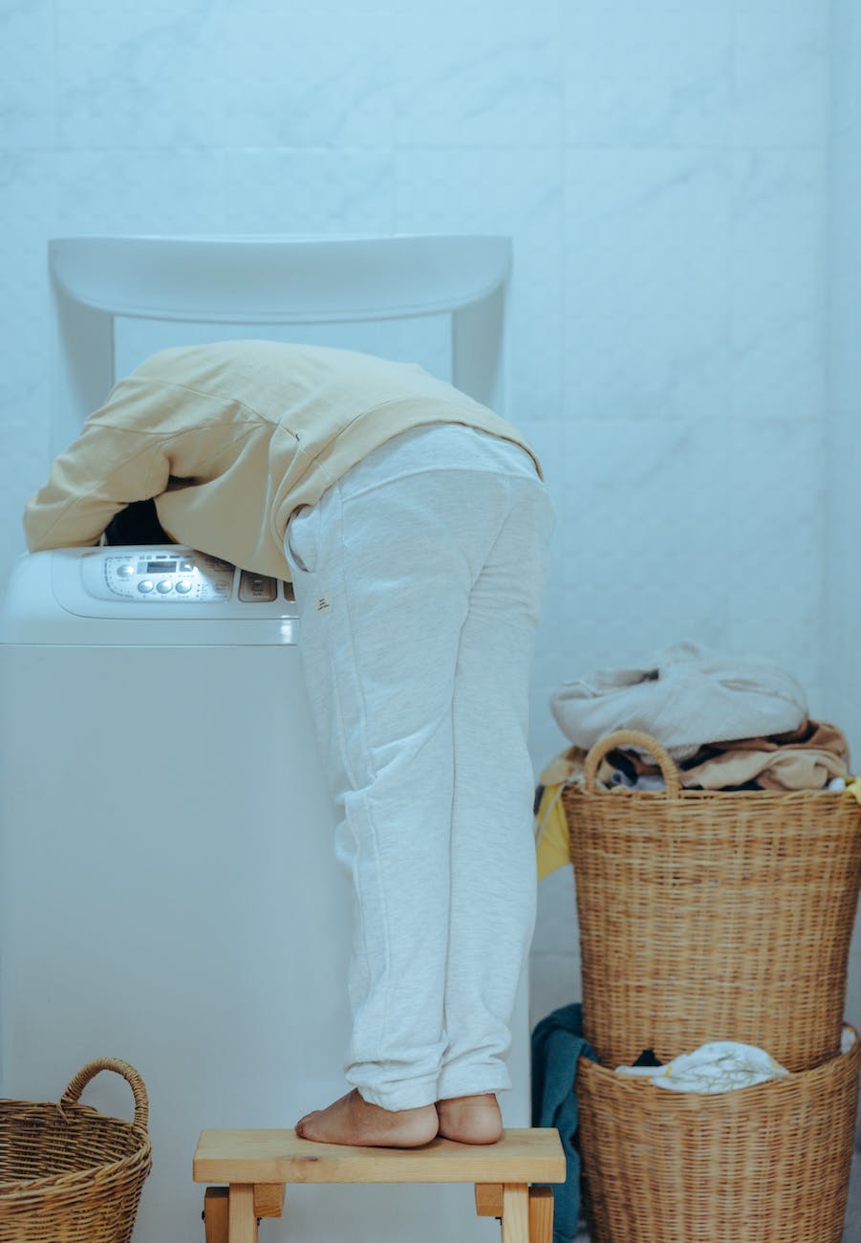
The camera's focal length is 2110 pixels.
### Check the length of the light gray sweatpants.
around 0.69 meters

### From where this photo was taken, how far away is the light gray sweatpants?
around 2.15 meters

